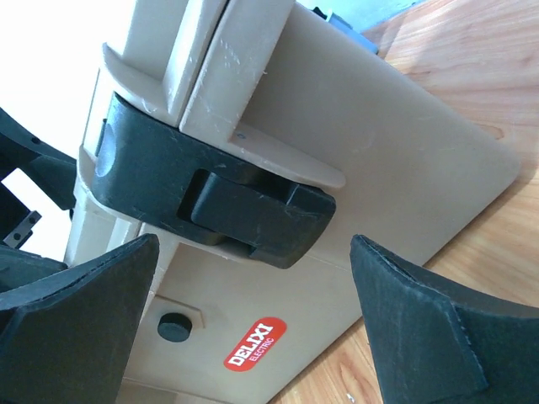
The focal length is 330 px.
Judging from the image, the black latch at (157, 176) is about 10.4 centimeters long.
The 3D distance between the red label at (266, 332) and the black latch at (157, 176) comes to 16.0 centimeters.
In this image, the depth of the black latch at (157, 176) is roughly 13.6 centimeters.
